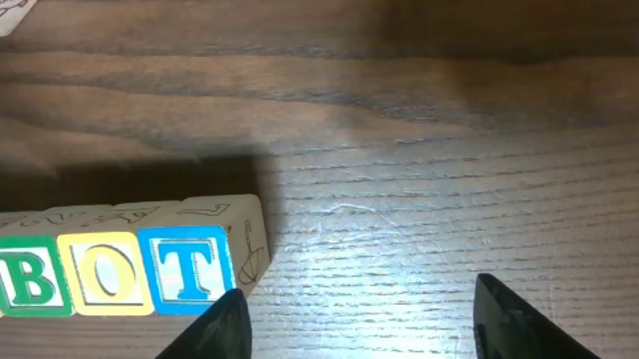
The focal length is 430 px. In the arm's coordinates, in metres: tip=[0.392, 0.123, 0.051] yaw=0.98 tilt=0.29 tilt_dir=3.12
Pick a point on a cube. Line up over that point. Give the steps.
Cube: pixel (97, 245)
Going straight down, the gripper lands at: (375, 230)
Gap right in the picture ≈ -0.086 m
Gap up in the picture ≈ -0.001 m
Picture right, in the arm's axes = (cos(yaw), sin(yaw)) = (cos(0.98), sin(0.98)) = (0.557, 0.830)
Picture up, in the arm's axes = (-sin(yaw), cos(yaw)) = (-0.830, 0.557)
Move = gap right × picture right + gap up × picture up = -0.086 × (0.557, 0.830) + (-0.001) × (-0.830, 0.557) = (-0.047, -0.072) m
Target = tip + move = (0.392, 0.123) + (-0.047, -0.072) = (0.345, 0.051) m
Length of the move = √((-0.047)² + (-0.072)²) = 0.086 m
Lined up before the move (within 0.02 m)? 0.086 ≥ 0.02, so no
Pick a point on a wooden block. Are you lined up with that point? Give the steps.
Wooden block: pixel (203, 244)
Going straight down, the gripper lands at: (375, 230)
Gap right in the picture ≈ -0.049 m
Gap up in the picture ≈ 0.002 m
Picture right, in the arm's axes = (cos(yaw), sin(yaw)) = (cos(0.98), sin(0.98)) = (0.557, 0.830)
Picture up, in the arm's axes = (-sin(yaw), cos(yaw)) = (-0.830, 0.557)
Move = gap right × picture right + gap up × picture up = -0.049 × (0.557, 0.830) + 0.002 × (-0.830, 0.557) = (-0.029, -0.040) m
Target = tip + move = (0.392, 0.123) + (-0.029, -0.040) = (0.363, 0.083) m
Length of the move = √((-0.029)² + (-0.040)²) = 0.049 m
Lined up (within 0.02 m)? 0.049 ≥ 0.02, so no
